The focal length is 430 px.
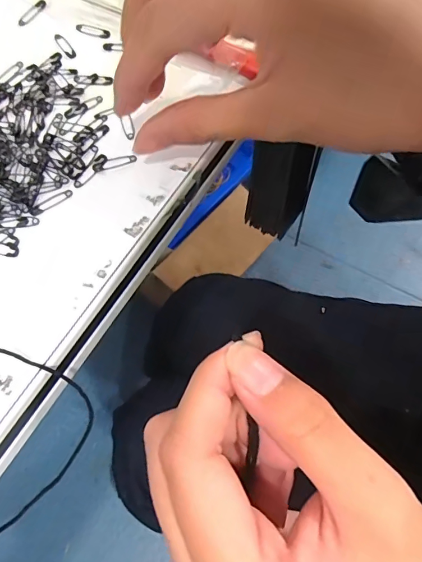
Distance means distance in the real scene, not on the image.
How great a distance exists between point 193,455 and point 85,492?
84.8 cm

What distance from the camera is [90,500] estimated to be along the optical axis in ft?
2.741

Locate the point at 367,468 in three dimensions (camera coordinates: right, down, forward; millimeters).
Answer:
(43, 51, 116)

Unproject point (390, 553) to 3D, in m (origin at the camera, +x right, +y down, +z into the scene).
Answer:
(0.047, 0.071, 0.111)

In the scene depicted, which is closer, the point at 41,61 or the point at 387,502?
the point at 387,502

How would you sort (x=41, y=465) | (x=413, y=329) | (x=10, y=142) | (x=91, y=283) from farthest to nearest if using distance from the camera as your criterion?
1. (x=41, y=465)
2. (x=413, y=329)
3. (x=10, y=142)
4. (x=91, y=283)

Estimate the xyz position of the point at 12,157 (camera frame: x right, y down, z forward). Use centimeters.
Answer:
(-8.6, -5.4, 18.6)

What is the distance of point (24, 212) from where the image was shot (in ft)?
0.577

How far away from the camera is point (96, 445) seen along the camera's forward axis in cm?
86.4

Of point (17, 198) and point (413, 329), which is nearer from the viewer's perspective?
point (17, 198)

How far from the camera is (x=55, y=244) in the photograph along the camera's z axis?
171mm

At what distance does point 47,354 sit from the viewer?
0.153 meters

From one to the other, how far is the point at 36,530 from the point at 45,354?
816 millimetres

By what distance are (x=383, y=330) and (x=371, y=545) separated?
370 mm

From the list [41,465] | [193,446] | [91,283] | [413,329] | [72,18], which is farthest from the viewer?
[41,465]

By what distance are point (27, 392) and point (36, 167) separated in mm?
95

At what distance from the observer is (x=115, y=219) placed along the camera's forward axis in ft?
0.571

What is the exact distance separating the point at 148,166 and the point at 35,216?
0.051m

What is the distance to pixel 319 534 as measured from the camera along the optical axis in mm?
116

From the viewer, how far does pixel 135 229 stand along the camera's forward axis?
0.565ft

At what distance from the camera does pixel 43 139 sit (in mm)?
189

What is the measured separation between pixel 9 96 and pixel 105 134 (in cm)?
5.3
